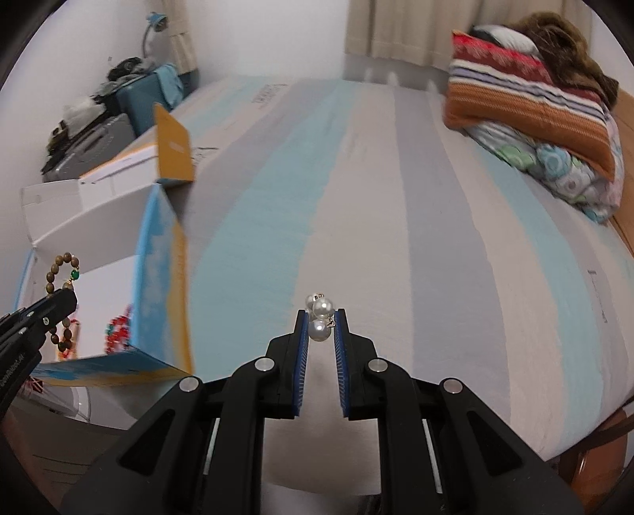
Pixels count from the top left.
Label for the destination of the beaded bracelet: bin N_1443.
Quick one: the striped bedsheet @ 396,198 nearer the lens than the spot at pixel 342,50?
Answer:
yes
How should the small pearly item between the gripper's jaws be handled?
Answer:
Gently, with a light grip.
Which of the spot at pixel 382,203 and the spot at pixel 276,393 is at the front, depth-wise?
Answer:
The spot at pixel 276,393, it seems.
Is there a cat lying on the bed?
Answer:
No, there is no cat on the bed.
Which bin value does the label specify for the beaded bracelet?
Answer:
N_1443
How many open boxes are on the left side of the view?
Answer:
There is one open box.
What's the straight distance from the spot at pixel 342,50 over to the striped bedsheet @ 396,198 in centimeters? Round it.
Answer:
Roughly 93 cm.
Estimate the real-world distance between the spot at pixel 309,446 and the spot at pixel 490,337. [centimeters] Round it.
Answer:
Around 26 cm, point to point.
